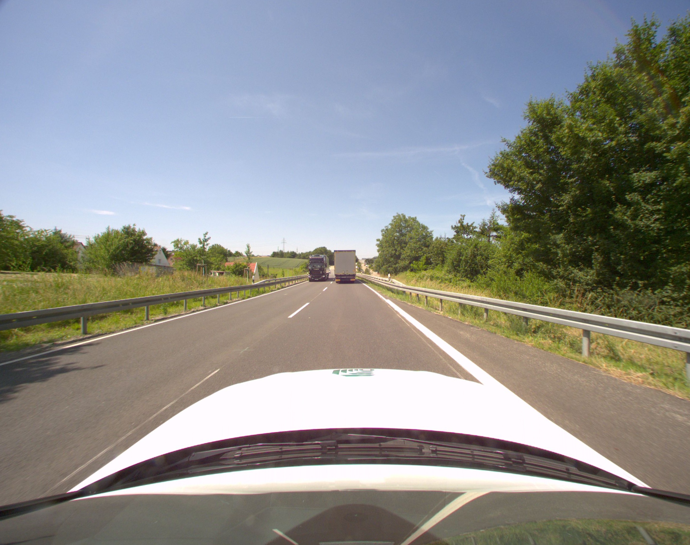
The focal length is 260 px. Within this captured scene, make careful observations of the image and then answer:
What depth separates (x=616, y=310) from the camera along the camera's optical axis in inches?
292

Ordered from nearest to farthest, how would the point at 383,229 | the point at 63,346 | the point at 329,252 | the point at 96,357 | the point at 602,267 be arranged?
the point at 96,357
the point at 63,346
the point at 602,267
the point at 329,252
the point at 383,229

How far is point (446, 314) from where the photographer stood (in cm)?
886

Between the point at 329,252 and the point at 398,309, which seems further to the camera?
the point at 329,252

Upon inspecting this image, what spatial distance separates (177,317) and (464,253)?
984 inches

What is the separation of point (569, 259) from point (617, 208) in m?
2.21

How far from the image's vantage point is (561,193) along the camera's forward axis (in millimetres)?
8898

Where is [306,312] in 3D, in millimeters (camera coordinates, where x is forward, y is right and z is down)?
(9897, -1683, 1577)

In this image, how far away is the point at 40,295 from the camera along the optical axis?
28.9 feet

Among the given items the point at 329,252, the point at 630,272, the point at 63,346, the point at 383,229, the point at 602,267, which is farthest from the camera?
the point at 383,229

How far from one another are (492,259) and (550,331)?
18382mm

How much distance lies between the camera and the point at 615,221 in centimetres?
718

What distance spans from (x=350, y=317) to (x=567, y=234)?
9.36m

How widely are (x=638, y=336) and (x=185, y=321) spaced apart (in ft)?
35.6

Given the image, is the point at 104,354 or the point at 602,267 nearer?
the point at 104,354

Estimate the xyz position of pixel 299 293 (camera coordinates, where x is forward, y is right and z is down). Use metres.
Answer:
(18.73, -3.66, 1.62)

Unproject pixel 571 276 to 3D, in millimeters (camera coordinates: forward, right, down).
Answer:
(8408, 7219, 163)

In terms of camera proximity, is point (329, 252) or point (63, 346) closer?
point (63, 346)

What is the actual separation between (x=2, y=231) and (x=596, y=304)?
48969mm

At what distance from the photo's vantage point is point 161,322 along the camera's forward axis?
343 inches

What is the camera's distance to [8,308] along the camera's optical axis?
6769 mm

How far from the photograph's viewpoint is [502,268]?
21714mm

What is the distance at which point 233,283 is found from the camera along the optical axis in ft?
71.0
